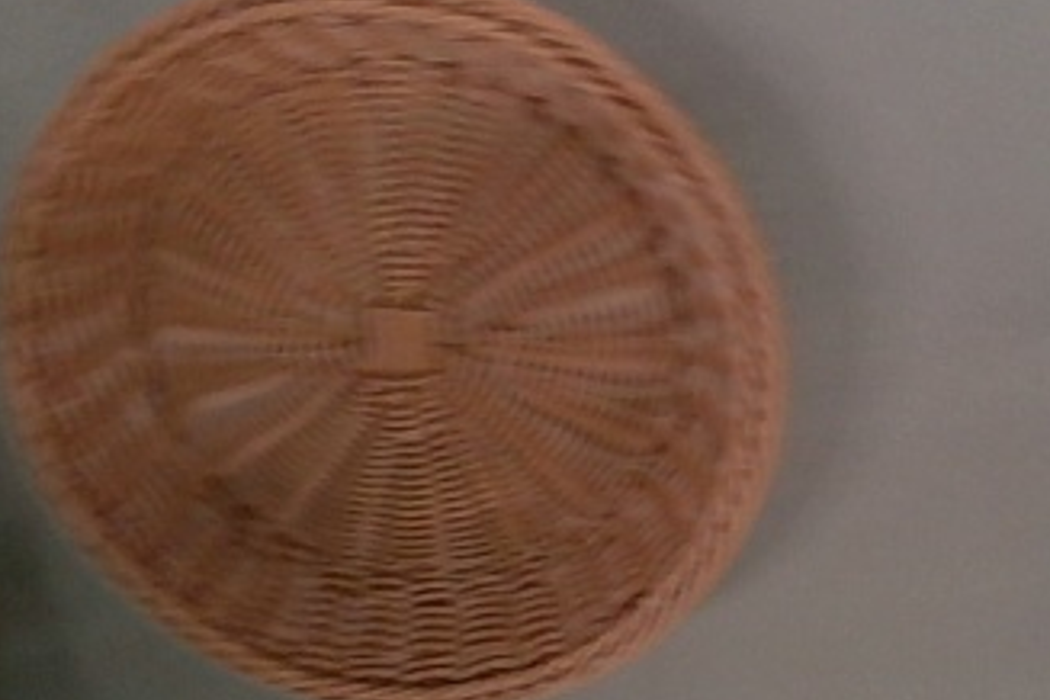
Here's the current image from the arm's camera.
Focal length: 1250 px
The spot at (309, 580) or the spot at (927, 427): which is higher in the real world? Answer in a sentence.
Of the spot at (309, 580) and the spot at (927, 427), the spot at (309, 580) is higher.
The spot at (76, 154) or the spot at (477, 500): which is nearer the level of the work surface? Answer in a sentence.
The one that's lower is the spot at (477, 500).
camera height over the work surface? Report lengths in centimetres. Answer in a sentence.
The lens's height over the work surface is 48 cm.
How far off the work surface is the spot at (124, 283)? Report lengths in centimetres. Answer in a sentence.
The spot at (124, 283) is 2 cm above the work surface.
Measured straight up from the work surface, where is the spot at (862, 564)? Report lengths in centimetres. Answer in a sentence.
Measured up from the work surface, the spot at (862, 564) is at 0 cm.
